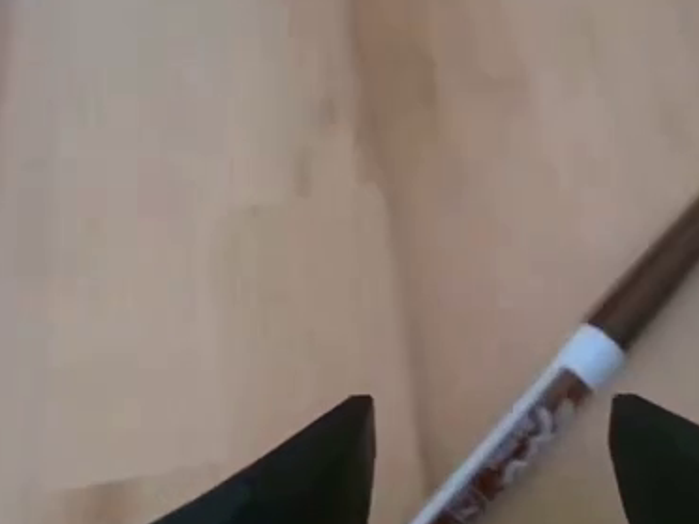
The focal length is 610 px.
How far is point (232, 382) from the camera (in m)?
0.147
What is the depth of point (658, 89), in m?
0.160
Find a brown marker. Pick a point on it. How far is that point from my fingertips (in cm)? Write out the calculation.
Where the fingertips would meet: pixel (499, 427), depth ≈ 11.0 cm
Brown marker: pixel (590, 359), depth ≈ 13.2 cm
Ahead = object depth − fingertip depth = 13.2 − 11.0 = 2.2 cm
Right of the fingertips ≈ 2.2 cm
Down from the fingertips ≈ -1.1 cm
Distance = √(ahead² + right² + down²) = √(2.2² + 2.2² + (-1.1)²) = 3.3 cm
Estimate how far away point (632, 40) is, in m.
0.166
